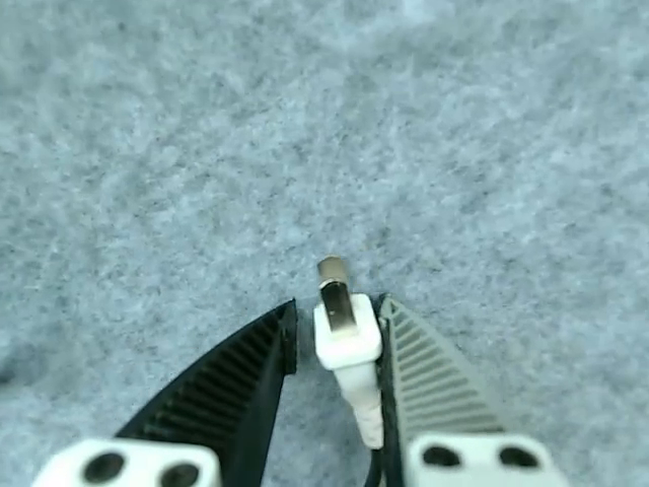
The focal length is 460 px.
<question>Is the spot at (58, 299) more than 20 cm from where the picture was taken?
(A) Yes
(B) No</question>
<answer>(B)</answer>
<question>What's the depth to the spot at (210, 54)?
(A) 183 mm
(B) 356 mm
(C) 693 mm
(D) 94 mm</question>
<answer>(D)</answer>
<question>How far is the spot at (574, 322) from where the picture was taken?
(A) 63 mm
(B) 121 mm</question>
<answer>(B)</answer>
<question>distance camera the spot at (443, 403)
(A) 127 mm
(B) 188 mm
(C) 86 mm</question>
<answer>(C)</answer>
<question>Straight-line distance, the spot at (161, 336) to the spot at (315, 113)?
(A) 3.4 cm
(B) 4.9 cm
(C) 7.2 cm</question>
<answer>(C)</answer>
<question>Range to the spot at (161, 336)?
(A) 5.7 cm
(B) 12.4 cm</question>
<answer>(B)</answer>
